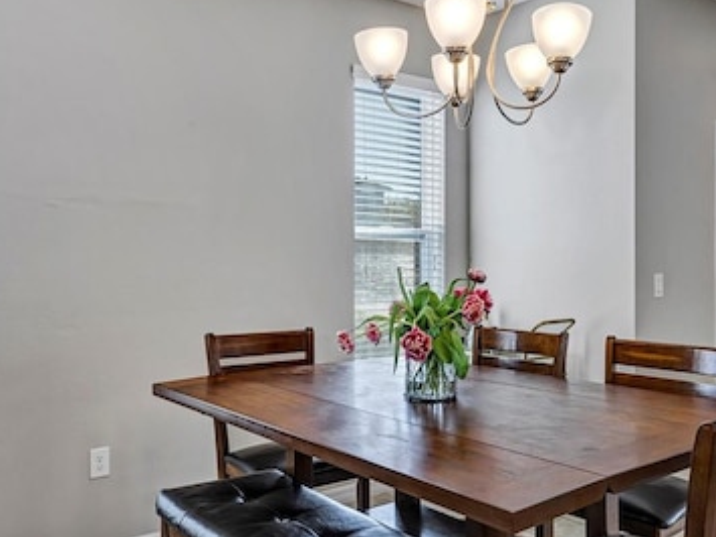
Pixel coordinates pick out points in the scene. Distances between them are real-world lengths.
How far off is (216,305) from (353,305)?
779 mm

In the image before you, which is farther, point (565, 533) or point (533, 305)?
point (533, 305)

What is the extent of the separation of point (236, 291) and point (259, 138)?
0.74 meters

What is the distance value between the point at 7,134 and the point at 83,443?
1.26 metres

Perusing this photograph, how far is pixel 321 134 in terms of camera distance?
144 inches

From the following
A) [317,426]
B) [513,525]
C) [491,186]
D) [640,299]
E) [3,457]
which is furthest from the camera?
[491,186]

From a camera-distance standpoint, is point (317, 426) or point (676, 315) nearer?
point (317, 426)

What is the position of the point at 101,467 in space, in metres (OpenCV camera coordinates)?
(-1.05, 0.82, 3.06)

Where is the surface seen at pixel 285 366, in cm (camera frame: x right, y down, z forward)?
(-27, 37, 278)

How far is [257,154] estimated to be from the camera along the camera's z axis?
11.3 ft

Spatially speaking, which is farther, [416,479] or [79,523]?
[79,523]

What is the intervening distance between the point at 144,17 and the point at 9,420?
1.73 m

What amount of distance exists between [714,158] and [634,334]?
1.25 m

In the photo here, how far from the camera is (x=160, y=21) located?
10.4ft

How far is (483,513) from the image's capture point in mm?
1230

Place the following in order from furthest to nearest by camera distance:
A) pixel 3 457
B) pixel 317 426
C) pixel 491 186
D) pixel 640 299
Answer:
1. pixel 491 186
2. pixel 640 299
3. pixel 3 457
4. pixel 317 426

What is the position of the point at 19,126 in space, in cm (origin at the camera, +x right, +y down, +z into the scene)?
(-130, -55, 285)

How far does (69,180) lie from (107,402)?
925 millimetres

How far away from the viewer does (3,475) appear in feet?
9.28

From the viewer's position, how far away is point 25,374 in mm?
2866

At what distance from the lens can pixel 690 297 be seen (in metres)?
3.78

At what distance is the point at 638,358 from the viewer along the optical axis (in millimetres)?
2429

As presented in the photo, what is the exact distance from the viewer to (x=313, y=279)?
12.0 feet
